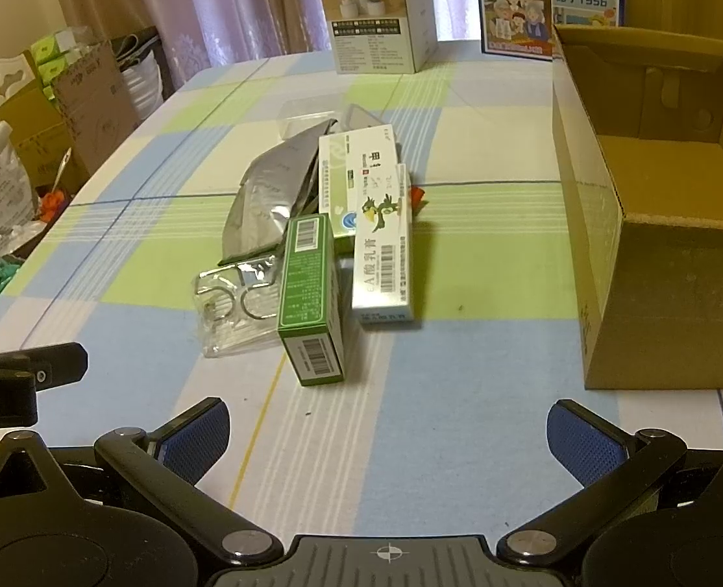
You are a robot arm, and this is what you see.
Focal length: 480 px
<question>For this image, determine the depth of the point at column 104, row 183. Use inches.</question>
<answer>23.6</answer>
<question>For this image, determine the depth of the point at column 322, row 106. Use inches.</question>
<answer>24.6</answer>
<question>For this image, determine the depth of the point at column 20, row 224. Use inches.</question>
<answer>41.8</answer>
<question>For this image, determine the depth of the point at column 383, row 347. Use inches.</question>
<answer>12.8</answer>
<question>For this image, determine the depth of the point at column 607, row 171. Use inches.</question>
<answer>8.0</answer>
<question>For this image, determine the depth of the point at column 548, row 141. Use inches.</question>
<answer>18.7</answer>
